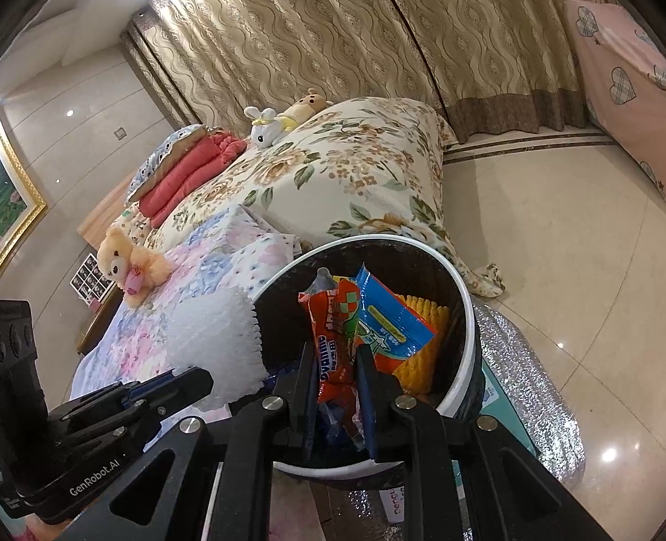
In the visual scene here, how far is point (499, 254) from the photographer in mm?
750

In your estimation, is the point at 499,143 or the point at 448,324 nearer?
the point at 448,324

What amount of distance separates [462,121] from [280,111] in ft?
3.785

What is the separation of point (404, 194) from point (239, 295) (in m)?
0.480

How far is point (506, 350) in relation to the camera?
379 mm

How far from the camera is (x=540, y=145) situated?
1019mm

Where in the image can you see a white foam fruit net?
(221,344)

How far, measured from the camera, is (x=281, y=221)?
26.95 inches

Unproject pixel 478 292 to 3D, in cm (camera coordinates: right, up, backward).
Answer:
(38.6, -5.6, -65.1)

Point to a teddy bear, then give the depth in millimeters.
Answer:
[128,260], 522 millimeters

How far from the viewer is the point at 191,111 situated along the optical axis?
5.415ft

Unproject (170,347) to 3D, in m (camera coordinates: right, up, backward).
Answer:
(-0.101, -0.047, -0.143)

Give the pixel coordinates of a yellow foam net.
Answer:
[420, 368]

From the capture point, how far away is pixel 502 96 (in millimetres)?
1076

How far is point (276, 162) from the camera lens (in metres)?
0.697

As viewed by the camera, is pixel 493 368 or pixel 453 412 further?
pixel 493 368

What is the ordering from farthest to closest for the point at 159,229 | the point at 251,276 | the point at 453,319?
the point at 159,229 → the point at 251,276 → the point at 453,319

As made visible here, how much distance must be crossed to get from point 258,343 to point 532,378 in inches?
16.41

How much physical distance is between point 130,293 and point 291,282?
1.813 ft

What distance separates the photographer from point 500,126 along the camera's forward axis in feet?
4.005

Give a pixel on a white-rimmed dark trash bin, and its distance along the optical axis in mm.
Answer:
[468,313], 148 mm
